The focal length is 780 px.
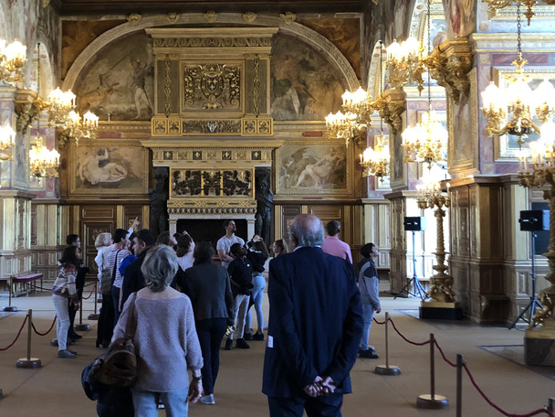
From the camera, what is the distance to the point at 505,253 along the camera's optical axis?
49.0 feet

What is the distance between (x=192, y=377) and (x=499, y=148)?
443 inches

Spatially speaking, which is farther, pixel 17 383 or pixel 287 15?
pixel 287 15

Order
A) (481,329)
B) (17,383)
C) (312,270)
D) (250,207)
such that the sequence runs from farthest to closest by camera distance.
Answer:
(250,207)
(481,329)
(17,383)
(312,270)

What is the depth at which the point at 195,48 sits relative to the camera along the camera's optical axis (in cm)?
2762

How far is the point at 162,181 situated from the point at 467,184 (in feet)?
45.8

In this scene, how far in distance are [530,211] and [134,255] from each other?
6180 mm

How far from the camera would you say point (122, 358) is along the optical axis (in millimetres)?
4578

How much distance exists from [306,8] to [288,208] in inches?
276

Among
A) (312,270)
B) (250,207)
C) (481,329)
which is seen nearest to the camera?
(312,270)

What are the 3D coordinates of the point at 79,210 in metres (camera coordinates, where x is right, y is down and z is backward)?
(-7.08, 0.08, -27.41)

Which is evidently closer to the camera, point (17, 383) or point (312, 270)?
point (312, 270)

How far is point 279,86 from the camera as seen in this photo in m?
28.3

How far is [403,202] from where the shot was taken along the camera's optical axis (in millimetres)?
21483

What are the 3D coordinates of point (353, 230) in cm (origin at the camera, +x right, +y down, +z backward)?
(264, 78, -2785)

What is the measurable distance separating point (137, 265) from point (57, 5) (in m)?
19.9

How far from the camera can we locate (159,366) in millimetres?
4755

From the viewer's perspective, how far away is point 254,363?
10634 millimetres

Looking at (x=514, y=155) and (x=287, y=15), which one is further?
(x=287, y=15)

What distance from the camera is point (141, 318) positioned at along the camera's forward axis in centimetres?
482

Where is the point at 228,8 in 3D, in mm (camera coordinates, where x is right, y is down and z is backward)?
(-1743, -7078, -27487)

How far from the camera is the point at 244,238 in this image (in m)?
27.1

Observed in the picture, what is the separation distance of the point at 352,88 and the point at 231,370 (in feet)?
60.7
